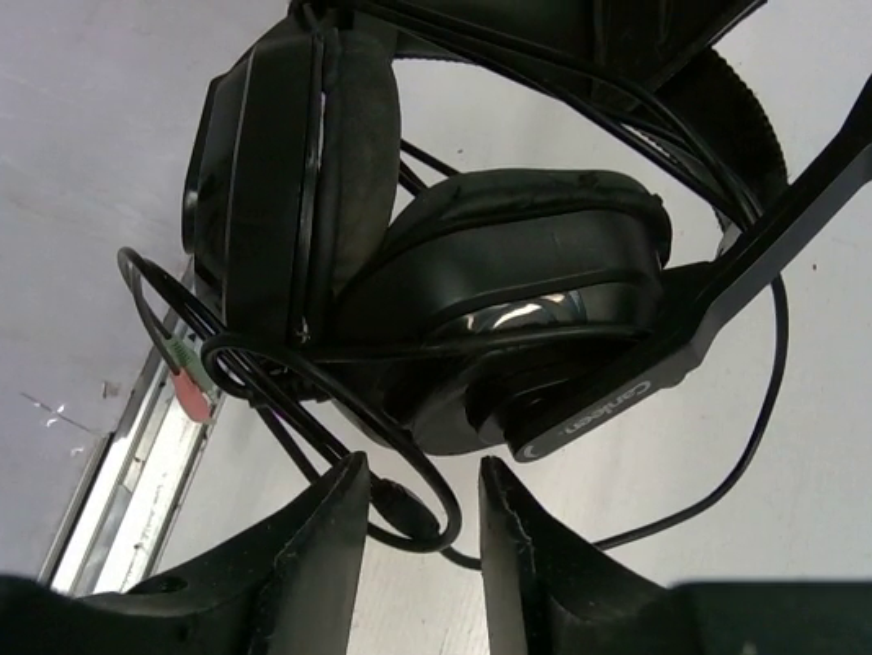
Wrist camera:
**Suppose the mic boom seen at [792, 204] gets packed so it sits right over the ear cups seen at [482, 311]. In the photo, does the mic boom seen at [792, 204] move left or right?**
Left

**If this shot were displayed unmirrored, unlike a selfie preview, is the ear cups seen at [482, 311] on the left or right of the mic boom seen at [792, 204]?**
Left

